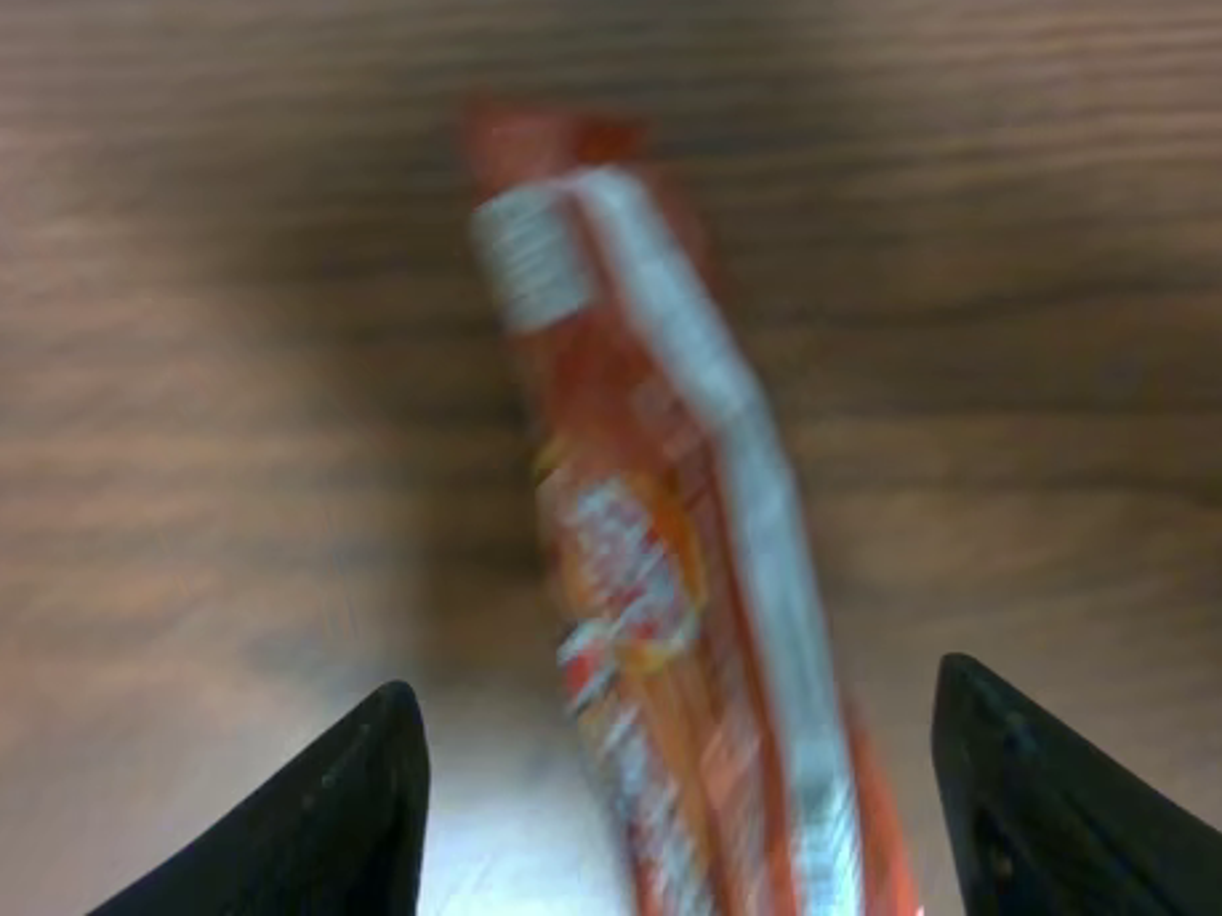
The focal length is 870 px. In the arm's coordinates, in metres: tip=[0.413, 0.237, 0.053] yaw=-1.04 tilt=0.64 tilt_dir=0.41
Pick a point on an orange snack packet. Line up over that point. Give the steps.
Orange snack packet: pixel (720, 733)
Where the gripper would land: (624, 700)
Gap right in the picture ≈ 0.017 m
Gap up in the picture ≈ -0.005 m
Picture right, in the arm's axes = (cos(yaw), sin(yaw)) = (cos(-1.04), sin(-1.04)) = (0.506, -0.862)
Picture up, in the arm's axes = (-sin(yaw), cos(yaw)) = (0.862, 0.506)
Move = gap right × picture right + gap up × picture up = 0.017 × (0.506, -0.862) + (-0.005) × (0.862, 0.506) = (0.004, -0.017) m
New position = tip + move = (0.413, 0.237) + (0.004, -0.017) = (0.417, 0.220) m
Length of the move = √(0.004² + (-0.017)²) = 0.017 m
Lined up before moving (within 0.02 m)? 0.017 < 0.02, so yes
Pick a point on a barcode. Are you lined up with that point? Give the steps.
Barcode: pixel (523, 238)
Where the gripper would land: (624, 700)
Gap right in the picture ≈ -0.021 m
Gap up in the picture ≈ 0.085 m
Picture right, in the arm's axes = (cos(yaw), sin(yaw)) = (cos(-1.04), sin(-1.04)) = (0.506, -0.862)
Picture up, in the arm's axes = (-sin(yaw), cos(yaw)) = (0.862, 0.506)
Move = gap right × picture right + gap up × picture up = -0.021 × (0.506, -0.862) + 0.085 × (0.862, 0.506) = (0.063, 0.061) m
New position = tip + move = (0.413, 0.237) + (0.063, 0.061) = (0.476, 0.298) m
Length of the move = √(0.063² + 0.061²) = 0.088 m
Lined up (within 0.02 m)? 0.088 ≥ 0.02, so no
